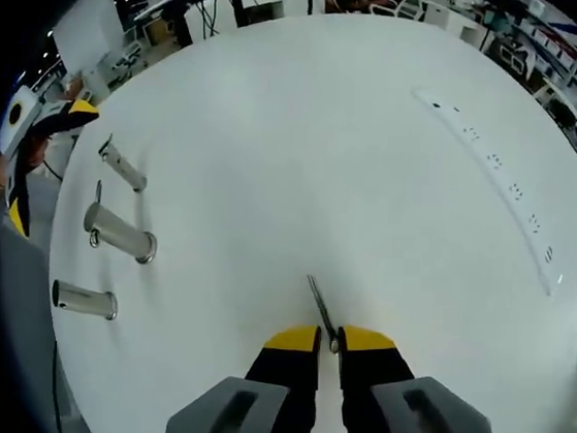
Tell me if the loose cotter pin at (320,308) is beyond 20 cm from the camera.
nope
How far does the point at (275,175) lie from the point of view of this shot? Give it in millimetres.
164 mm, roughly.
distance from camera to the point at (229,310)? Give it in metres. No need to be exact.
Maybe 0.13 m.
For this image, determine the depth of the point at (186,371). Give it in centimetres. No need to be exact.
The camera is 11 cm from the point at (186,371).
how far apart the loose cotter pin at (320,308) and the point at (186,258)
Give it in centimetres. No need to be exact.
Looks like 10 cm.
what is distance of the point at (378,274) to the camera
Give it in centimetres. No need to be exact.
Somewhere near 13 cm.
